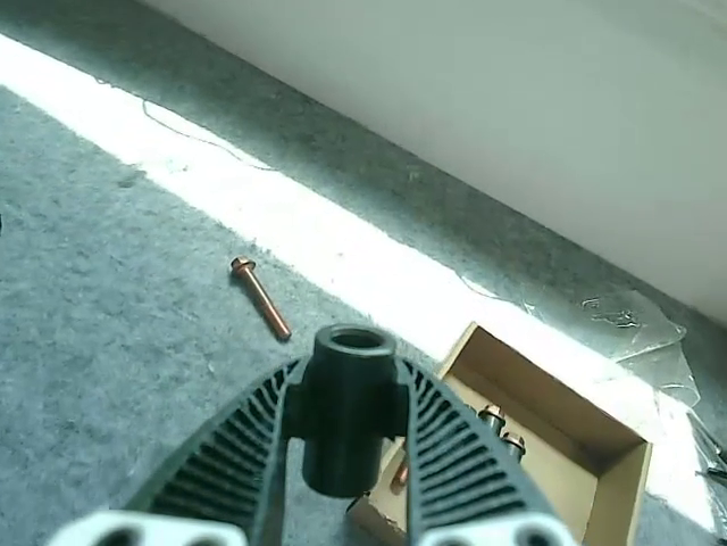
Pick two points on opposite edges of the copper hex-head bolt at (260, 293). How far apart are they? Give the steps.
Real size: about 7.5 cm
Endpoints: (236, 257), (290, 336)
Size in the image = sqrt((290 - 236)^2 + (336 - 257)^2) = 96 px
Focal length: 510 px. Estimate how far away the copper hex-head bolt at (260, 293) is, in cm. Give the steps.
Depth = focal length * real size / size in the image = 510 * 7.5 / 96 = 39.8 cm
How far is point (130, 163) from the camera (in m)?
0.45
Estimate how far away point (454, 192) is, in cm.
54.0
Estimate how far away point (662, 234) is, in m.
0.50
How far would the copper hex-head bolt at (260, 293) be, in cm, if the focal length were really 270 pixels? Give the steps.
Depth = focal length * real size / size in the image = 270 * 7.5 / 96 = 21.1 cm
